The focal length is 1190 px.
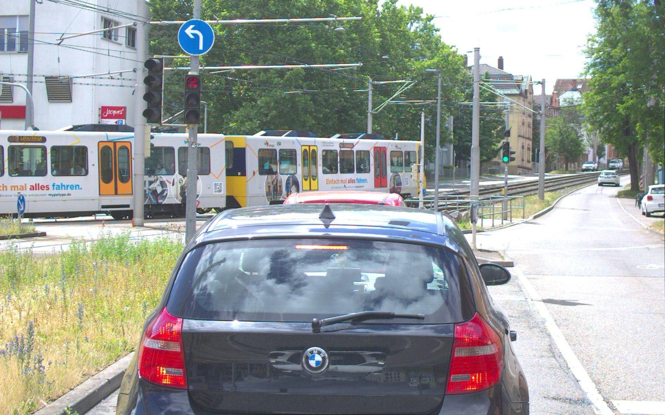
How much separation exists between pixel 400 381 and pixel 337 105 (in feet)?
236

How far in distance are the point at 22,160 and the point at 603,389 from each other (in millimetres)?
36235

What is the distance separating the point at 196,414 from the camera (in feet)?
14.6

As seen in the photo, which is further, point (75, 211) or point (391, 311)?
point (75, 211)

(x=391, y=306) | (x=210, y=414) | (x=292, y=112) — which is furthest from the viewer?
(x=292, y=112)

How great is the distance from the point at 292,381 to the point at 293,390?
6 cm

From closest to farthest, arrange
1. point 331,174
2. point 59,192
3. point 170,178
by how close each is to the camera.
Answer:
point 59,192 < point 170,178 < point 331,174

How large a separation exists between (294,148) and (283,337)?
47981 millimetres

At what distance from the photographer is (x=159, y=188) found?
46.6 m

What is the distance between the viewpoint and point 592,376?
977 centimetres

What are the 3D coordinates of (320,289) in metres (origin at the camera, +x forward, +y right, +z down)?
(5.07, -0.04, 0.37)

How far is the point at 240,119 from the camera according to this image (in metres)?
73.0

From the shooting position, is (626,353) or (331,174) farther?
(331,174)

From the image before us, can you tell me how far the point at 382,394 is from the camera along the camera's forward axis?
436 cm

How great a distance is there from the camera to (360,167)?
2291 inches

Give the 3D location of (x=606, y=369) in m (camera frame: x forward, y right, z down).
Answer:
(10.14, 2.36, 1.41)

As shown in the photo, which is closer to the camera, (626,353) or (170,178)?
(626,353)

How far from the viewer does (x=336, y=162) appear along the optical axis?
5571 centimetres

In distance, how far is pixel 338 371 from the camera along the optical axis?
4.38m

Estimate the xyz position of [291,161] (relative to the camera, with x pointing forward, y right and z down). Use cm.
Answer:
(5219, -171, -183)

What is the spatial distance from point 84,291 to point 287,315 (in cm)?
965

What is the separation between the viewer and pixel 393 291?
5.73 meters

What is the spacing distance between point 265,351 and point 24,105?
67.9m
